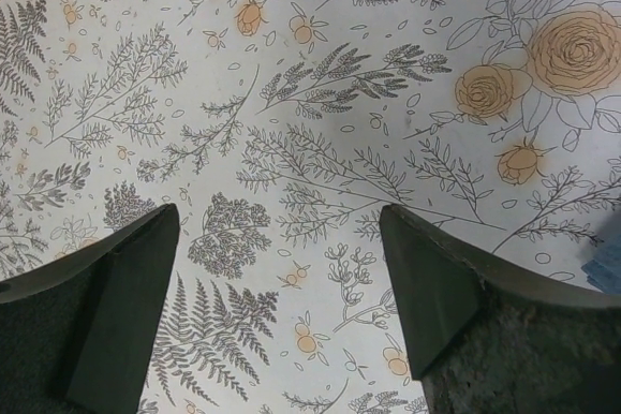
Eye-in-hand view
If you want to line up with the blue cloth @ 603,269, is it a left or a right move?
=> right
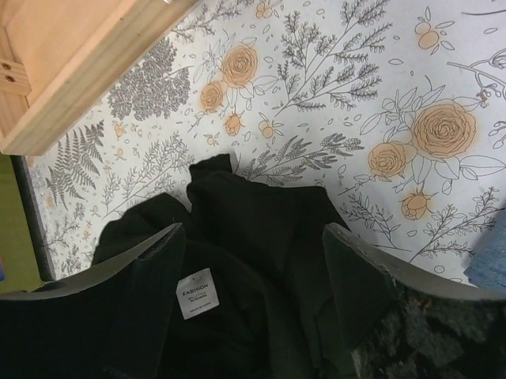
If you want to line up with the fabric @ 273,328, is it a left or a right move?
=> right
